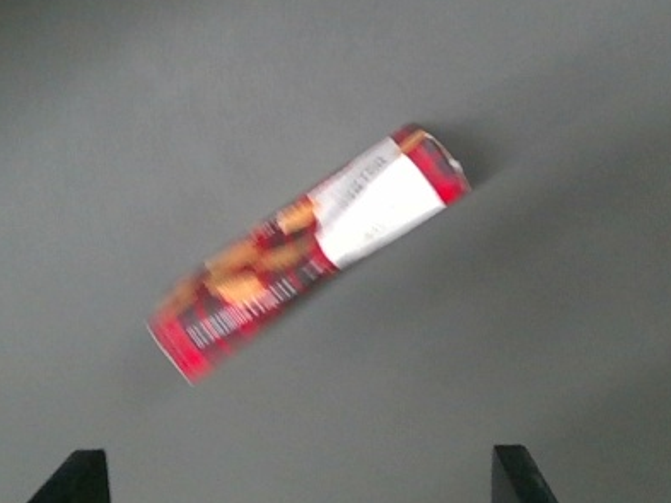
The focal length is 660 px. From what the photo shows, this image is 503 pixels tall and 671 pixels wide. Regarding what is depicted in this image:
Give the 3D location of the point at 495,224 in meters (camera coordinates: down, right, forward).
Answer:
(-0.020, 0.119, 0.490)

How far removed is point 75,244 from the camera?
494 mm

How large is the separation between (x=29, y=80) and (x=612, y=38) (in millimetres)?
414

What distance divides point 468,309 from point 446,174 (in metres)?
0.151

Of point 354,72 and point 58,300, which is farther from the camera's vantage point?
point 58,300

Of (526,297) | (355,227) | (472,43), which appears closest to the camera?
(355,227)

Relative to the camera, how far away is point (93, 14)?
461 mm

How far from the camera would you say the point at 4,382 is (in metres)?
0.517

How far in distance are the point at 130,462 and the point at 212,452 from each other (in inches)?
2.61

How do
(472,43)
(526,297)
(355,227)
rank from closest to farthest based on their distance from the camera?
(355,227) → (472,43) → (526,297)

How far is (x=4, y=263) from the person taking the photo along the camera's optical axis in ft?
1.632

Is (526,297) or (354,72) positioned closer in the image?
(354,72)

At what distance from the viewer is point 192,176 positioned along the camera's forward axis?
0.484m

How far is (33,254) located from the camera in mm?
496

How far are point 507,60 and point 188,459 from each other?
390 mm

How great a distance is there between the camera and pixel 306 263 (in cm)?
38.2

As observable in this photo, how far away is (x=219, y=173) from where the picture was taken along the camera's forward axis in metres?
0.484

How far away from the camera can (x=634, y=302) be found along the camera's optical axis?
19.68 inches

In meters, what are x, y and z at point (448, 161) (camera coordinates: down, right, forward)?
(-0.054, 0.067, 0.392)

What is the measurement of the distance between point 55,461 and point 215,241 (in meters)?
0.223

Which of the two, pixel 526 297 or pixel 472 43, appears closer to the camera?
pixel 472 43

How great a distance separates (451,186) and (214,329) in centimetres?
16.1

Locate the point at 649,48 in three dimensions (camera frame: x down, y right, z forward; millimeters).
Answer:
(-144, 223, 463)
